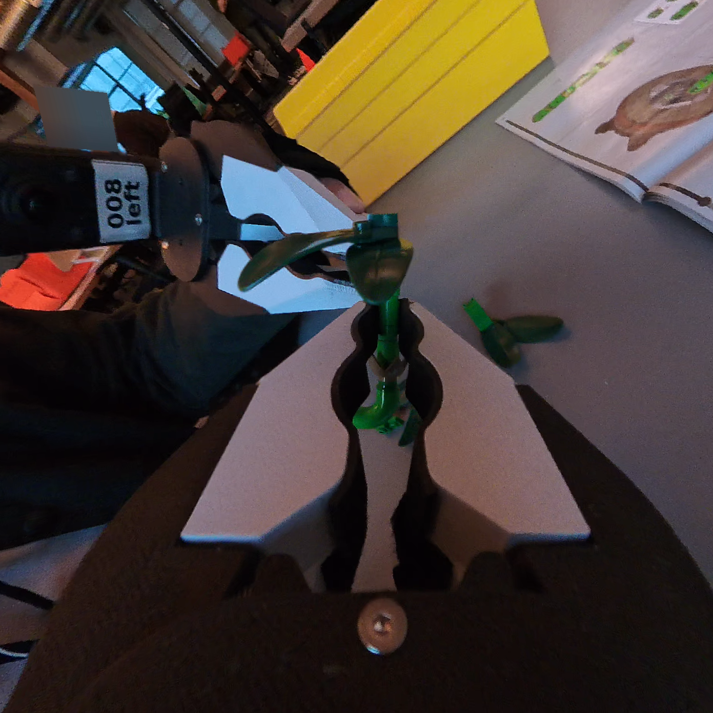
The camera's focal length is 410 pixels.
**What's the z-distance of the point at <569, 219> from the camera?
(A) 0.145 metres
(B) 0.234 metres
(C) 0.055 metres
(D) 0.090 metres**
(B)

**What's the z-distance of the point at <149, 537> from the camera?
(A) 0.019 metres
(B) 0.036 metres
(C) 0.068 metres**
(C)

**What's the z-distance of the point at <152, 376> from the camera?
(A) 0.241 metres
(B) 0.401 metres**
(B)

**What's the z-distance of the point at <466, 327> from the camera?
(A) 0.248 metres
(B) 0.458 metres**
(A)

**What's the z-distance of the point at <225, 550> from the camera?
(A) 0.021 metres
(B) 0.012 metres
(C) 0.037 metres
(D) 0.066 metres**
(D)

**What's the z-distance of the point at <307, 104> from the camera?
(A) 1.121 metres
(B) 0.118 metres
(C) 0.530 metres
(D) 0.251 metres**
(C)

